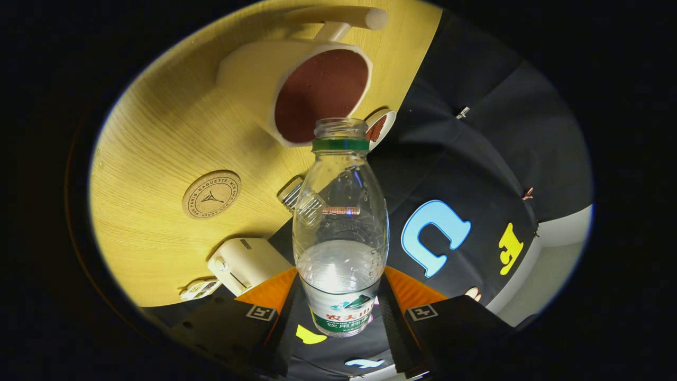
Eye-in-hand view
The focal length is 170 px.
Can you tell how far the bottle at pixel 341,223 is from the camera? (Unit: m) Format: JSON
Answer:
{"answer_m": 0.095}
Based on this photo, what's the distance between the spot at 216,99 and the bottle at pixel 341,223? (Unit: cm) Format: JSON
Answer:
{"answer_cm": 18.6}
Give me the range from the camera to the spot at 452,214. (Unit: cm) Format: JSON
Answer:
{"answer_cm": 66.4}
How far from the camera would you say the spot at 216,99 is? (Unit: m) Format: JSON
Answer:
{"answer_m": 0.112}
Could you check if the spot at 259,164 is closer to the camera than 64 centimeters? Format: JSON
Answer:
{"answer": true}
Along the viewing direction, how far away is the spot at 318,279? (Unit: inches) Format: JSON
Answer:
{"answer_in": 3.9}
